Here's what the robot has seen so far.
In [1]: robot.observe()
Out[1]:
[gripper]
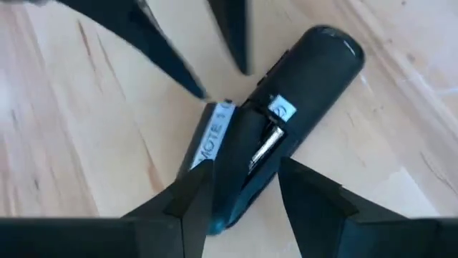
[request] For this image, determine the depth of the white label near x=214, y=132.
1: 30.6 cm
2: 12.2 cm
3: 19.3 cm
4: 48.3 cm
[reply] 2: 12.2 cm
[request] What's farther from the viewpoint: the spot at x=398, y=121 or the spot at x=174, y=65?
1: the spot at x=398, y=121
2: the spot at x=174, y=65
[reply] 1: the spot at x=398, y=121
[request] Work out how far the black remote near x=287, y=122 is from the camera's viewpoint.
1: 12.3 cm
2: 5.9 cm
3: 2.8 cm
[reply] 1: 12.3 cm
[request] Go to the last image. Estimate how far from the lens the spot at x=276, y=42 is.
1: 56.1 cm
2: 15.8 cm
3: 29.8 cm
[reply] 2: 15.8 cm
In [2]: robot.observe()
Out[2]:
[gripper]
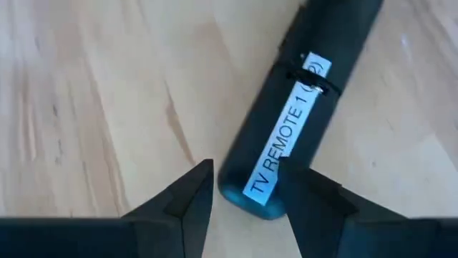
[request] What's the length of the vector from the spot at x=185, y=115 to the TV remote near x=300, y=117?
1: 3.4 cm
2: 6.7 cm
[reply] 2: 6.7 cm
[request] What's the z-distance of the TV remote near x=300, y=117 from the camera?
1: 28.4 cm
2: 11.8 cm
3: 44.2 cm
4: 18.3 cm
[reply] 2: 11.8 cm
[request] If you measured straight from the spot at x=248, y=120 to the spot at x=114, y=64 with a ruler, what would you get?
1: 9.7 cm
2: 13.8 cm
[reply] 1: 9.7 cm
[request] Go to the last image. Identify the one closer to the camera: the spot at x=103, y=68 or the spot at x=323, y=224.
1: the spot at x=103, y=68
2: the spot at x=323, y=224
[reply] 2: the spot at x=323, y=224
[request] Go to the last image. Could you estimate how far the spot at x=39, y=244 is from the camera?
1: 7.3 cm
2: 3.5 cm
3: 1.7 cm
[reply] 2: 3.5 cm
